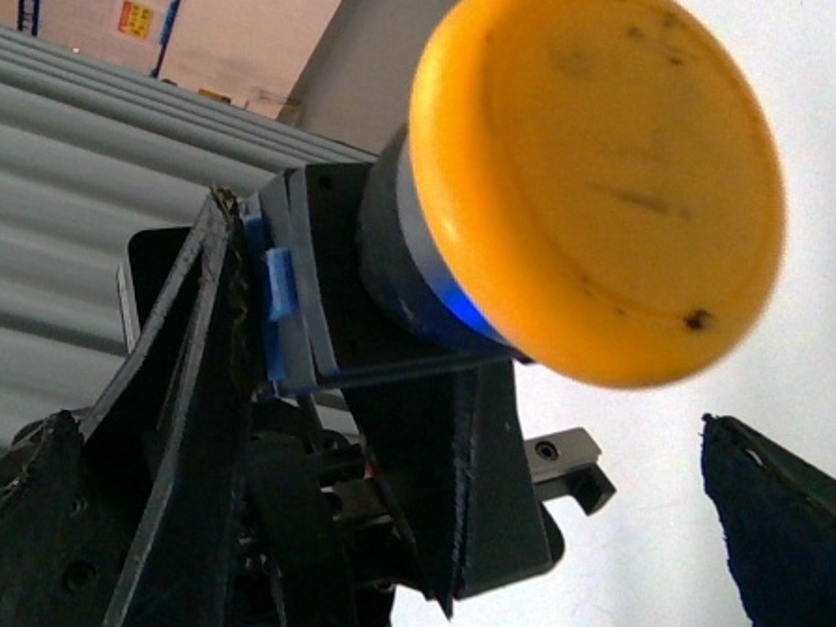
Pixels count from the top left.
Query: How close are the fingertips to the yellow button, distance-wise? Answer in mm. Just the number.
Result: 54
